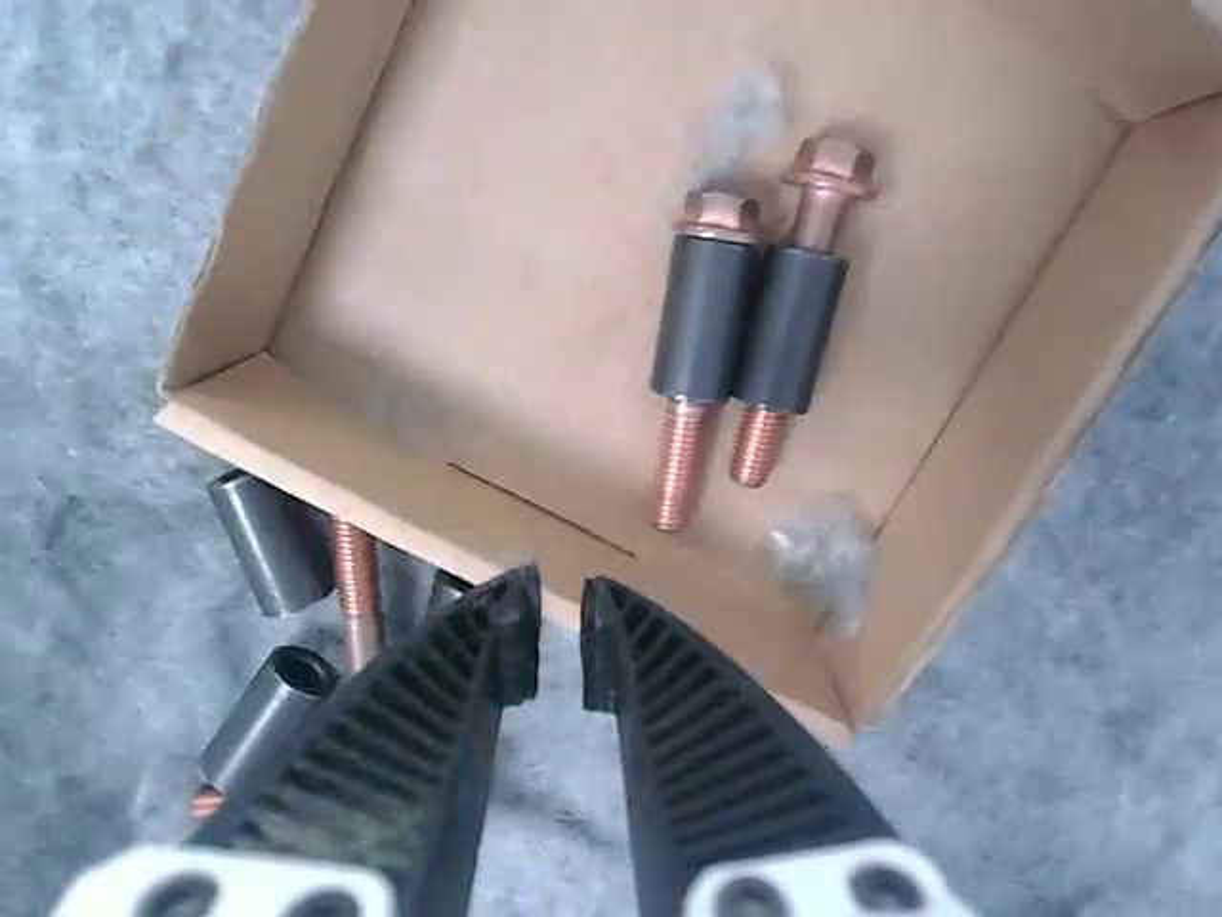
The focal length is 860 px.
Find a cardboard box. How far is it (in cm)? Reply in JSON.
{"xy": [422, 316], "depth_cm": 19.8}
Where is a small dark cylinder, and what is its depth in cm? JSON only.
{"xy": [791, 323], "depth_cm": 18.6}
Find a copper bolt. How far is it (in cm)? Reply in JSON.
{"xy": [354, 545], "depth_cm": 19.1}
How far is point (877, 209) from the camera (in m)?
0.192
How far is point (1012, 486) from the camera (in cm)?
17.5
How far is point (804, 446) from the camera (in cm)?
20.5
